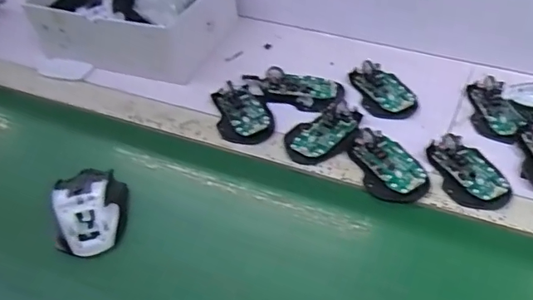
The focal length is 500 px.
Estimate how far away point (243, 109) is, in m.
0.65
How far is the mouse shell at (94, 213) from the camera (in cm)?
53.9
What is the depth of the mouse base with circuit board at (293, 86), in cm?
68.4
